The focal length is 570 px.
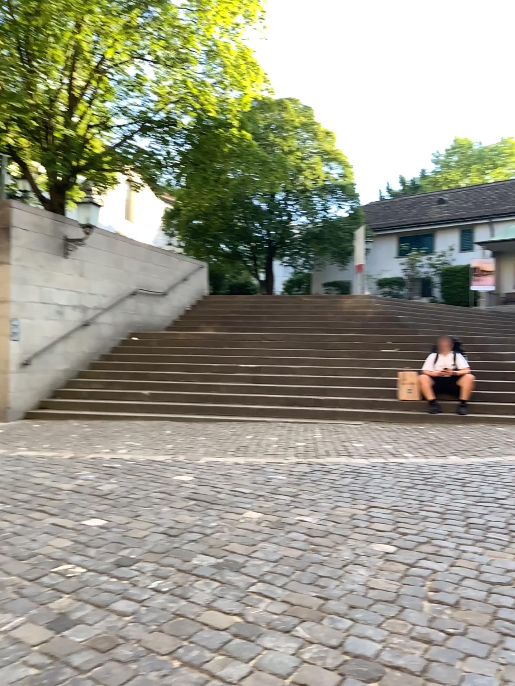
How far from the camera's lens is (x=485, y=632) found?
240cm

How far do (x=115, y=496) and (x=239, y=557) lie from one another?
5.77ft

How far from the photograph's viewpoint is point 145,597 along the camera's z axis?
2.79 meters

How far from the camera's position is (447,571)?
304 centimetres

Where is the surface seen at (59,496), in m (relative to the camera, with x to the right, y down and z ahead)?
(-1.64, 1.33, 4.73)

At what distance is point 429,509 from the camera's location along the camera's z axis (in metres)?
4.20

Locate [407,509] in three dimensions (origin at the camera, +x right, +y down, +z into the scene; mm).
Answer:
(1119, 1285, 4219)

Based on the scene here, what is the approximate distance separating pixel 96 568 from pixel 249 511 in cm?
133

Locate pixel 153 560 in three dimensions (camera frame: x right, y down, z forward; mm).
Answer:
(-590, 1282, 3254)

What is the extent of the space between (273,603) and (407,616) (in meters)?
0.61

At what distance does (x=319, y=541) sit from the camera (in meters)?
3.55

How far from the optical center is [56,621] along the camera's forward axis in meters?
2.57

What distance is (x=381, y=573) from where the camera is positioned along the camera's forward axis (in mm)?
3027

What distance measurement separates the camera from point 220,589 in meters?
2.85

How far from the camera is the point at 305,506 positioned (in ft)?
14.2
